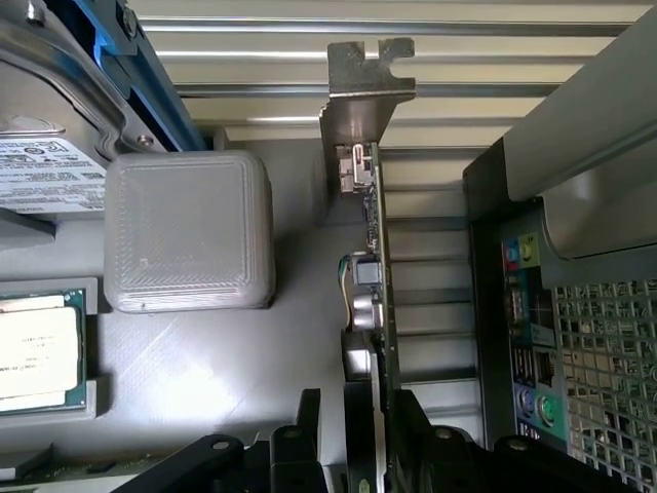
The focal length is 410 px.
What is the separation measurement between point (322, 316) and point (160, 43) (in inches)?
7.08

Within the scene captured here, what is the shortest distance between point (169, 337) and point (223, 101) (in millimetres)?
131

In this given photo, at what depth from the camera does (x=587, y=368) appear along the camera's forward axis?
5.73 inches

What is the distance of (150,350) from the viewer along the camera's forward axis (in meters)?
0.197

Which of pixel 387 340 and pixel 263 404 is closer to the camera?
pixel 387 340

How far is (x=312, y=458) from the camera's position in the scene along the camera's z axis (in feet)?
0.288

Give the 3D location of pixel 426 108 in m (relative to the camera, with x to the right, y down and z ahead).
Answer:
(0.057, -0.083, 0.233)

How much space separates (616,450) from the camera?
133 mm

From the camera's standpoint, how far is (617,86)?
4.41 inches

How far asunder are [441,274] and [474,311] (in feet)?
0.083

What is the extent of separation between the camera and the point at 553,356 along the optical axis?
0.165m

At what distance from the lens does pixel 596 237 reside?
0.466 feet

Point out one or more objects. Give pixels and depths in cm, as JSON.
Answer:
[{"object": "CPU", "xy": [35, 353], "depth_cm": 17.9}, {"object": "grey printed tray", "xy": [190, 234], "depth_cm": 6.8}]

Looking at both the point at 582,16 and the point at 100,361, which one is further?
the point at 582,16

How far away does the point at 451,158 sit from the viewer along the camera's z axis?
228mm

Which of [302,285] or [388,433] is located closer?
[388,433]

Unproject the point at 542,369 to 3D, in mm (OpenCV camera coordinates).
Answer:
(93, 51, 173)

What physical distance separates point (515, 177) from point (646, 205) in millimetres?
53
